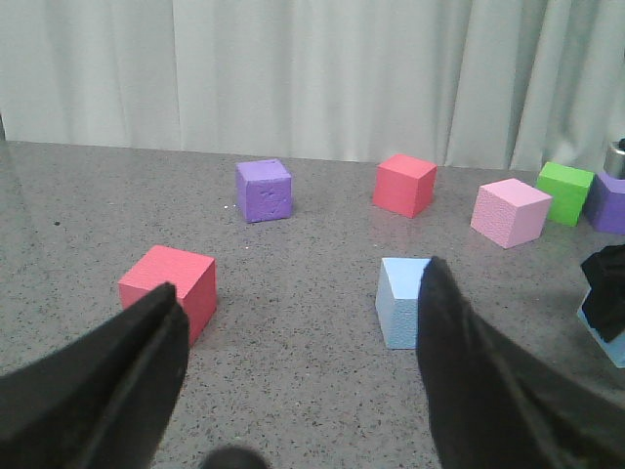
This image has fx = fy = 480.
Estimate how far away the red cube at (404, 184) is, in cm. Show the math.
True span ≈ 8.1 cm
Endpoints: (400, 213), (409, 156)
Apparent span = √((409 − 400)² + (213 − 156)²) = 58 px
Distance = focal length × true span / apparent span = 480 × 8.1 / 58 = 67.0 cm
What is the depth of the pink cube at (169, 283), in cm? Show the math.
True span ≈ 8.4 cm
Endpoints: (135, 265), (215, 308)
Apparent span = √((215 − 135)² + (308 − 265)²) = 91 px
Distance = focal length × true span / apparent span = 480 × 8.4 / 91 = 44.3 cm
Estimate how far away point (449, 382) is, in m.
0.094
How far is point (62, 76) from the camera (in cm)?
75.8
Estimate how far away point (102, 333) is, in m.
0.082
